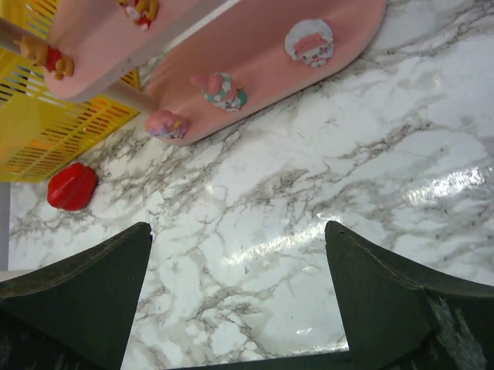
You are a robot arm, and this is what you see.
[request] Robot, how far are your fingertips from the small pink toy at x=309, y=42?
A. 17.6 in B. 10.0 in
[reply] B
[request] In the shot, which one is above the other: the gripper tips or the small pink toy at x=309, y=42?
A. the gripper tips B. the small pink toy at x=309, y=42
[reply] B
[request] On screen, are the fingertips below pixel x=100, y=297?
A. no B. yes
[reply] A
